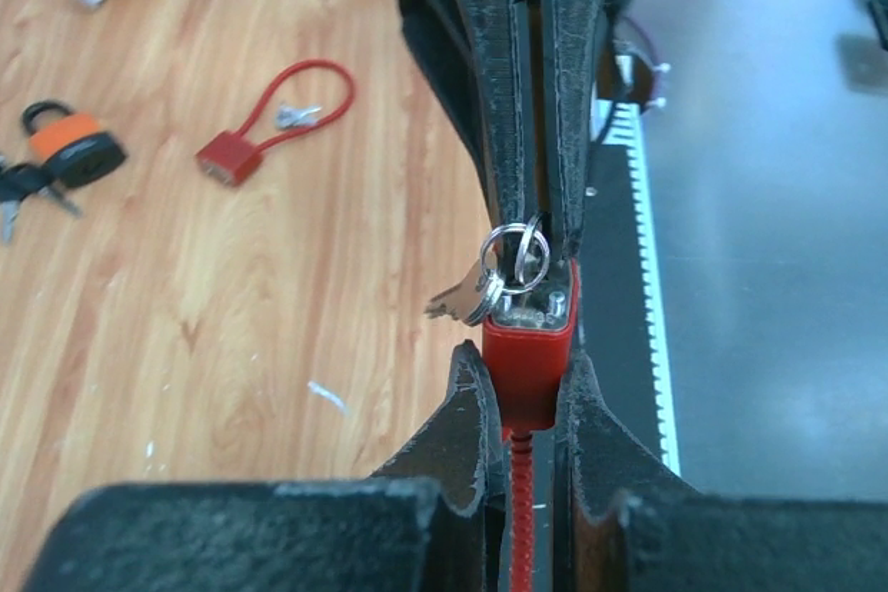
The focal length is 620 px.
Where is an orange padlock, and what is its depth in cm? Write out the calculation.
Pixel: (82, 155)
Edges: (43, 166), (93, 117)
Apparent size = sqrt((93 - 43)^2 + (166 - 117)^2) = 70 px
Physical size: about 4.7 cm
Depth = focal length * physical size / apparent size = 620 * 4.7 / 70 = 41.6 cm
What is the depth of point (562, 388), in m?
0.113
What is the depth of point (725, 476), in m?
0.438
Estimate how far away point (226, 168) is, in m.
0.435
